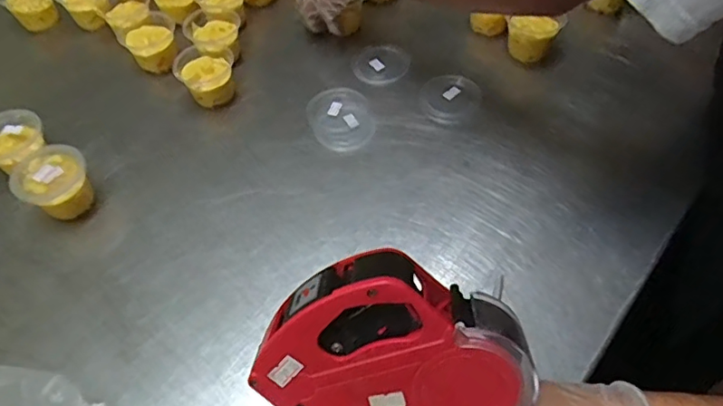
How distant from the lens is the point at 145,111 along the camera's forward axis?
0.725m

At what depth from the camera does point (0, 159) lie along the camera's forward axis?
0.615 meters

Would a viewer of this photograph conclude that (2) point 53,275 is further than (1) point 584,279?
Yes

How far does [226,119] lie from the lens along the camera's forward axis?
2.265ft

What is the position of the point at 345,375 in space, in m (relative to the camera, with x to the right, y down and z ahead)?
(-0.009, 0.100, 0.315)

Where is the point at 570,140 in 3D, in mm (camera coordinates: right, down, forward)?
(236, -71, 612)

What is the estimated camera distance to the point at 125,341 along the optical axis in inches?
19.94

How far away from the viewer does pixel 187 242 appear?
0.568 meters

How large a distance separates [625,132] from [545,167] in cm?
10.5

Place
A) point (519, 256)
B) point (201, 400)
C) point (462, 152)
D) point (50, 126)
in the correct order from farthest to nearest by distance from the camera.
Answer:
point (50, 126), point (462, 152), point (519, 256), point (201, 400)

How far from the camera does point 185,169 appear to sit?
2.075 feet

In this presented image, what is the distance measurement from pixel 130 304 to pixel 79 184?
0.156 meters

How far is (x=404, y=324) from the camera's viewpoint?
30.2cm

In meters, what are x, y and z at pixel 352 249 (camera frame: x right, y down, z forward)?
(-0.009, 0.047, 0.546)

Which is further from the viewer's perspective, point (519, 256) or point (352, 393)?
point (519, 256)

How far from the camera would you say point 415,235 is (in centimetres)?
55.3

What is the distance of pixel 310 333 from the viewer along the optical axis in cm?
30.9

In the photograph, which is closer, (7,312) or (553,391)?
(553,391)

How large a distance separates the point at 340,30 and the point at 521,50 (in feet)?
0.820

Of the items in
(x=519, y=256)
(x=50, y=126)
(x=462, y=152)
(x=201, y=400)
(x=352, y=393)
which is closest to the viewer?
(x=352, y=393)

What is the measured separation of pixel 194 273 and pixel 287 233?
10.1 cm

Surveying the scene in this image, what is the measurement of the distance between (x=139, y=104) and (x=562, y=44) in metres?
0.569

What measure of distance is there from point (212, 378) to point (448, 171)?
0.322 m
